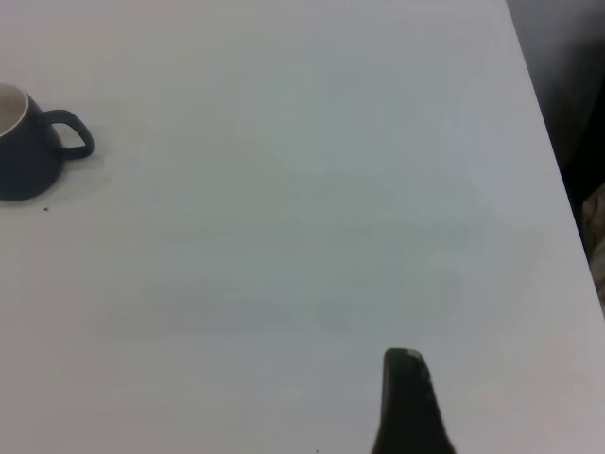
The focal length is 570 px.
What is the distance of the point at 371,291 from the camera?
1.698 feet

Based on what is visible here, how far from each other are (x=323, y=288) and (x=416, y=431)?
42.9 centimetres

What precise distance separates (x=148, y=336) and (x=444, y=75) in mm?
432

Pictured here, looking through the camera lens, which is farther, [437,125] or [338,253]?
[437,125]

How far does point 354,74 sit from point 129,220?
0.303 metres

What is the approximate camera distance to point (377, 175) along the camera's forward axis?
58.7cm

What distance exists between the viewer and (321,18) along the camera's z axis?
0.718 meters

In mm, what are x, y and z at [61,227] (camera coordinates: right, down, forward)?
(-228, -4, 561)

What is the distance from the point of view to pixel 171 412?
0.464 m

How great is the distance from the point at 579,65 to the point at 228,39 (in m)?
0.548

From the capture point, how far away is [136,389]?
47.5 centimetres

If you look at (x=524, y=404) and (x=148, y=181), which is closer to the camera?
(x=524, y=404)

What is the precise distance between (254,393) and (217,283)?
0.354 ft

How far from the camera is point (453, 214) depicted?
1.839 feet

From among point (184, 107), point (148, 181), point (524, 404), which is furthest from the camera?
point (184, 107)

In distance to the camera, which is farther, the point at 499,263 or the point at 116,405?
the point at 499,263

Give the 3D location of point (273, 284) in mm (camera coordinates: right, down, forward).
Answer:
(-22, 48, 523)

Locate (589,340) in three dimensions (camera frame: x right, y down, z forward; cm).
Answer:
(24.7, 9.1, 49.0)

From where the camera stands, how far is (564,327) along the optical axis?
0.497 m

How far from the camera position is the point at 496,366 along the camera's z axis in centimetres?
47.9

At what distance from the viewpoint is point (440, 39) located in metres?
0.693

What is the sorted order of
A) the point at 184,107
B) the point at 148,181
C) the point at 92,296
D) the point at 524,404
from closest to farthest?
the point at 524,404, the point at 92,296, the point at 148,181, the point at 184,107

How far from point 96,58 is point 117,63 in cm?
2.8
